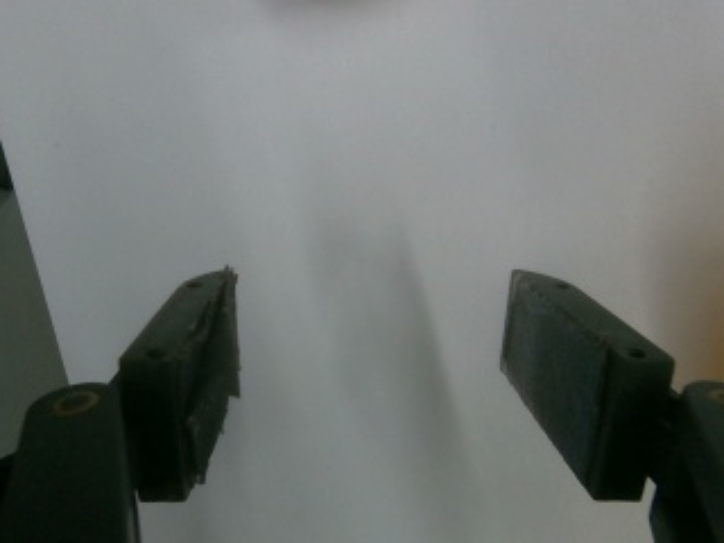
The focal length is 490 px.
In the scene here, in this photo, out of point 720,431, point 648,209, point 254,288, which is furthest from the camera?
point 648,209

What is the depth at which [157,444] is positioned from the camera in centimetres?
6.7

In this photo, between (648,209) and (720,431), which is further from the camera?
(648,209)

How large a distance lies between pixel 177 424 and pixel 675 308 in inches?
5.66

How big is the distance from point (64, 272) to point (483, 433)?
0.422ft

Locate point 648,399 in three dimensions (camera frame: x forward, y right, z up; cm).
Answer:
(7.3, 4.1, -1.8)

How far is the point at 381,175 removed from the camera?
141 mm

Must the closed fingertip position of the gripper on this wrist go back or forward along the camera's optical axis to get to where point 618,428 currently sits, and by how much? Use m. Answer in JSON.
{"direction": "back", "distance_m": 0.039}

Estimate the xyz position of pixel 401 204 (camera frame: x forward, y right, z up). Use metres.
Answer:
(0.142, 0.011, 0.019)

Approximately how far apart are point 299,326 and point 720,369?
0.411ft

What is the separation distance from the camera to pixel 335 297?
0.131 meters

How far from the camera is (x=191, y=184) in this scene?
13.4cm

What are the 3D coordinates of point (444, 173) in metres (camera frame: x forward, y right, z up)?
(0.142, 0.023, 0.028)

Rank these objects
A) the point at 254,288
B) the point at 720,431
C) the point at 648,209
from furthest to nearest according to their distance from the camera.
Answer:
the point at 648,209 > the point at 254,288 > the point at 720,431

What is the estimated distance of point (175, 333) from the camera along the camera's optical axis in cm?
7.4

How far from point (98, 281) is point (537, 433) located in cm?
13.1

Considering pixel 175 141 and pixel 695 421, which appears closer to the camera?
pixel 695 421

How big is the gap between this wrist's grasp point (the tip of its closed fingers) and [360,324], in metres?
0.019

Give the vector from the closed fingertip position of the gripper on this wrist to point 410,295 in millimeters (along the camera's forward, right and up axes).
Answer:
(24, 12, 2)

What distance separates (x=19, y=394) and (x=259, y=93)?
0.155 m

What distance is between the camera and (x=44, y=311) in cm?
19.3

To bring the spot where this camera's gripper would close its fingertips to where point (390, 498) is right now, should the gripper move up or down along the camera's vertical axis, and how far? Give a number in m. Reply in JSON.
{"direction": "down", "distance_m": 0.059}

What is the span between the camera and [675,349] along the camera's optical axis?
0.151 metres

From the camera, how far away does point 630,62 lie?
0.145 m

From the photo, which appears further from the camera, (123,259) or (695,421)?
(123,259)

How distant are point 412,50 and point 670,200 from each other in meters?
0.086

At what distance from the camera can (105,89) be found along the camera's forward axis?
13.3 centimetres
